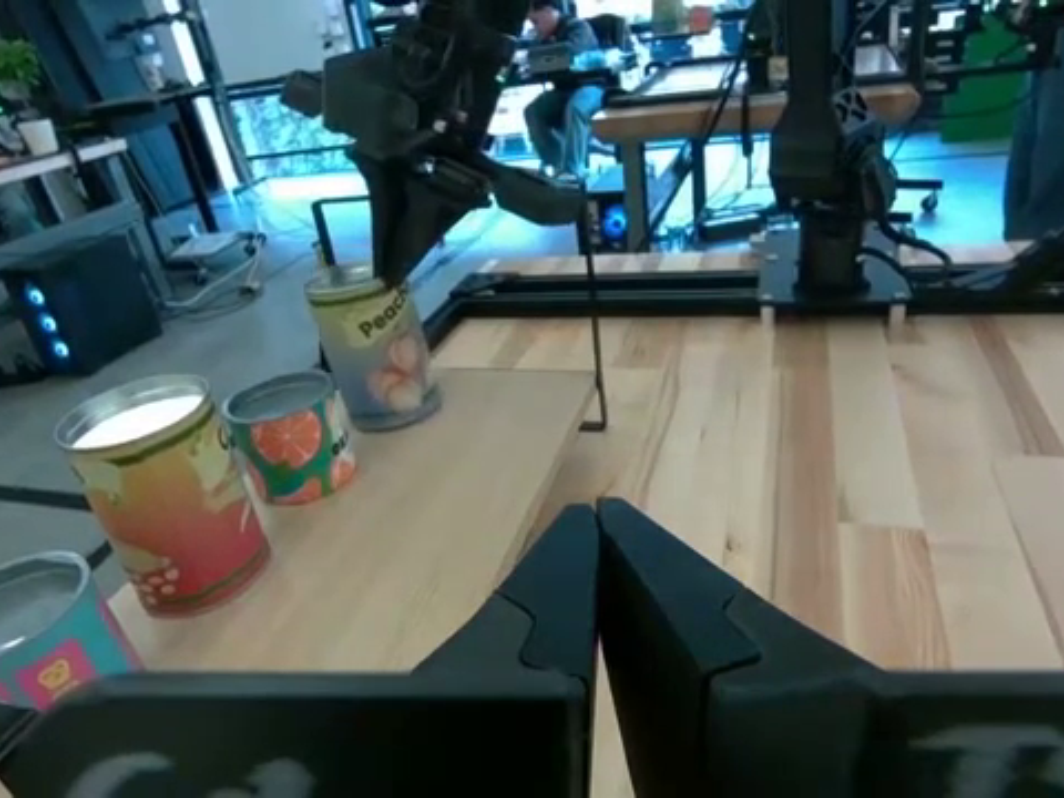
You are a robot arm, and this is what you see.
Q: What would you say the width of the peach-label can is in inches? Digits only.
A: 2.6
